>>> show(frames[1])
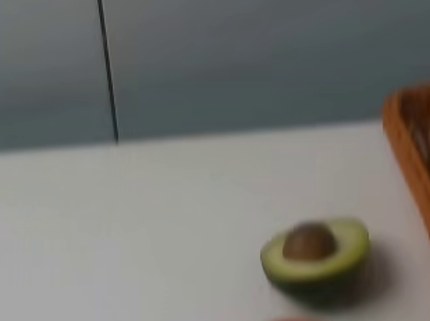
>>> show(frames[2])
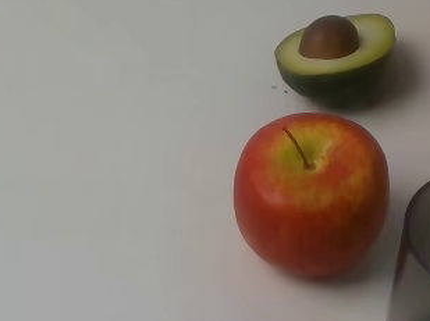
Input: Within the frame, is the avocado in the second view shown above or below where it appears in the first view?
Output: above
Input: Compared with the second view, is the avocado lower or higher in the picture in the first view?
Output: lower
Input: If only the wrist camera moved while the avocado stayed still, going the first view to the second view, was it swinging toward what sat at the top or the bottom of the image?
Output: the bottom
